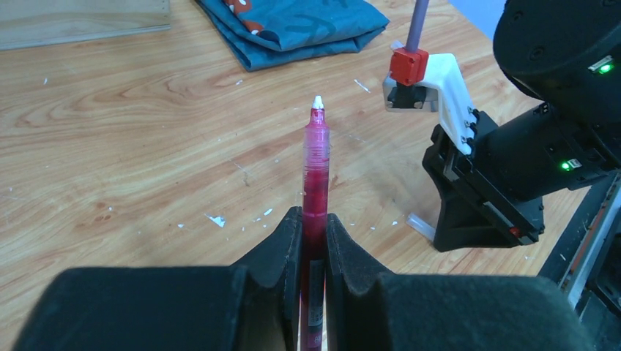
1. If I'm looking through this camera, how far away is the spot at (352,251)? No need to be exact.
About 0.09 m.
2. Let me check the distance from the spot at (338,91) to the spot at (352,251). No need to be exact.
Around 0.31 m.
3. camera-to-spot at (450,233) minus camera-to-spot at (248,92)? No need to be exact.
Looks like -0.05 m.
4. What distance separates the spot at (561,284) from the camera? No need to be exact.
Somewhere near 0.35 m.
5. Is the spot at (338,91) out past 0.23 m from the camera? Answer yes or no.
Yes
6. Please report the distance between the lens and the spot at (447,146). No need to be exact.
Close to 0.23 m.
